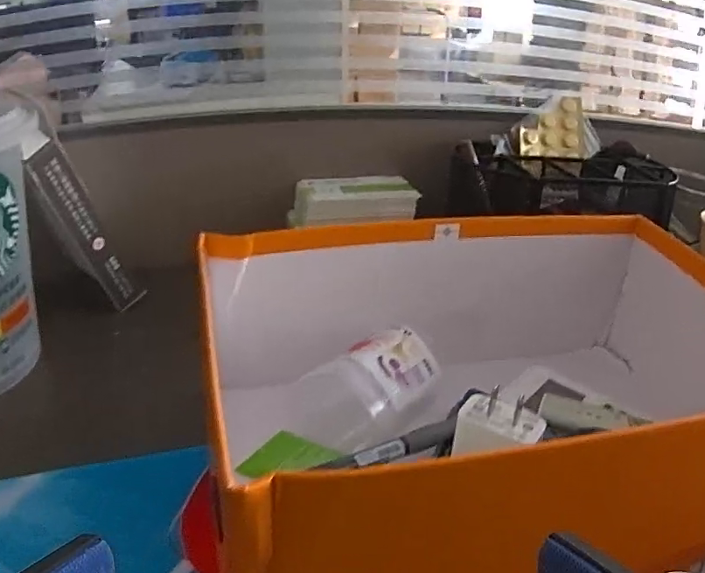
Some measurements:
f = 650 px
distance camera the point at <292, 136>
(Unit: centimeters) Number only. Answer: 53.0
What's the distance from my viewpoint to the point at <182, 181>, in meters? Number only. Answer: 0.522
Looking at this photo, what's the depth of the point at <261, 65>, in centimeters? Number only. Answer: 50.6
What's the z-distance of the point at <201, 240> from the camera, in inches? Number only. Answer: 13.3
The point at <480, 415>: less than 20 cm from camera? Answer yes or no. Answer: no
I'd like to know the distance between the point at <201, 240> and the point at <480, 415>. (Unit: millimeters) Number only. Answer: 169
